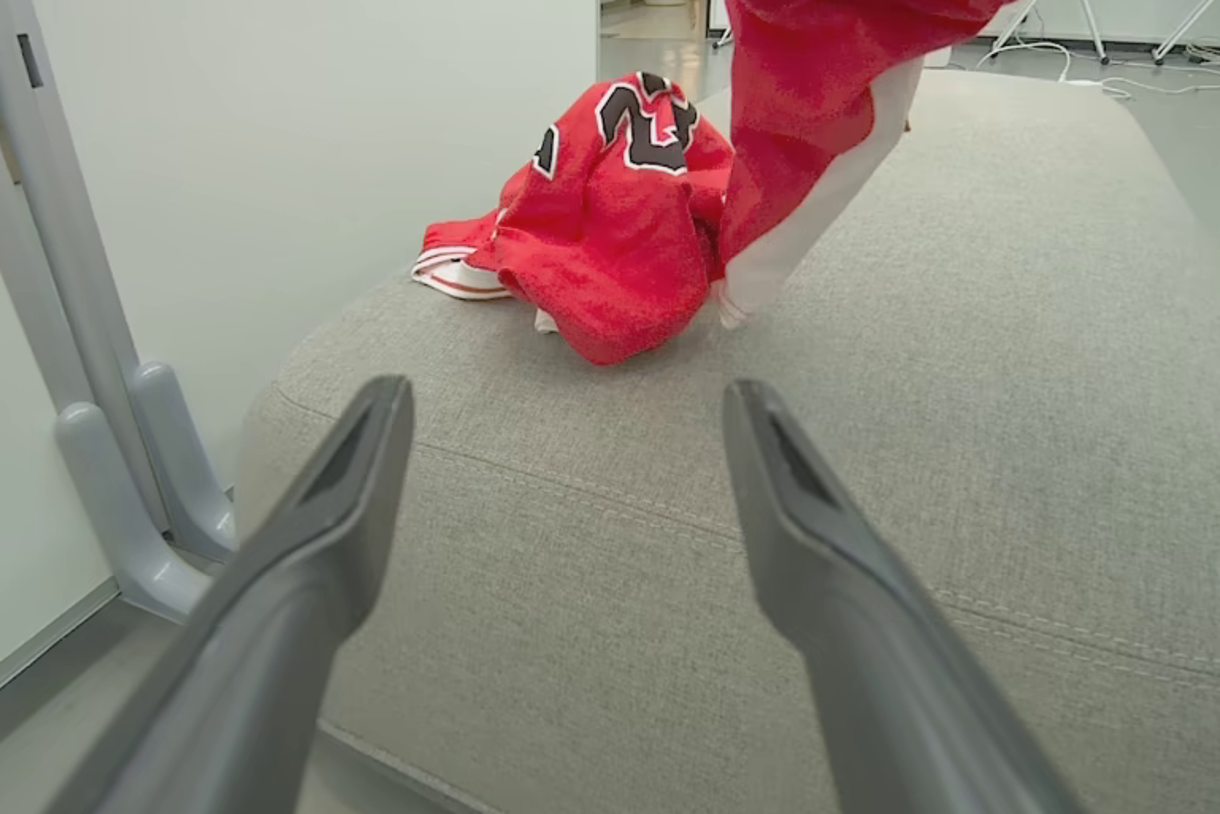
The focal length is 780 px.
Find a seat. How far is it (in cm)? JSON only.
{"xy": [957, 449], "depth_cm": 31.5}
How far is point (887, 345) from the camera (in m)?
0.374
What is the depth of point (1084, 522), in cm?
28.4
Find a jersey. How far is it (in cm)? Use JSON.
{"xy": [625, 211], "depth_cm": 36.4}
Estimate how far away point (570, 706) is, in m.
0.344
